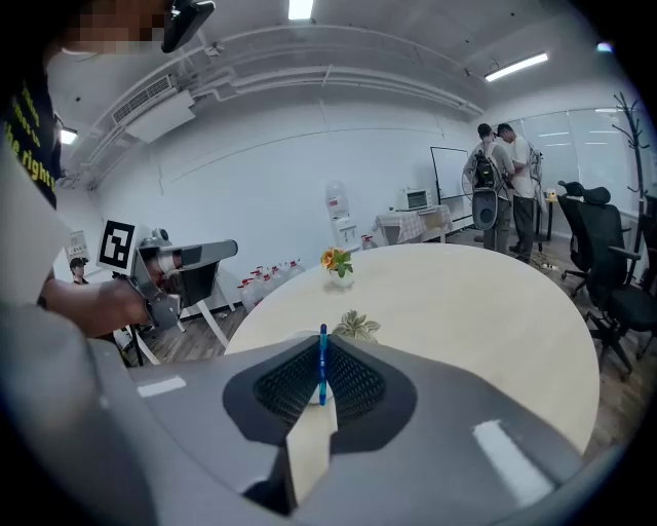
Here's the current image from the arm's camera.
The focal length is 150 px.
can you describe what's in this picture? a fisheye view from a gripper over a round pale table with small plants on it, in a white-walled room with people, office chairs and a water dispenser around.
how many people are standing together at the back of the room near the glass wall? two
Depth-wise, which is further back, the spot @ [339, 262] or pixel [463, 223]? pixel [463, 223]
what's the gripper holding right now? a thin blue stick-like object
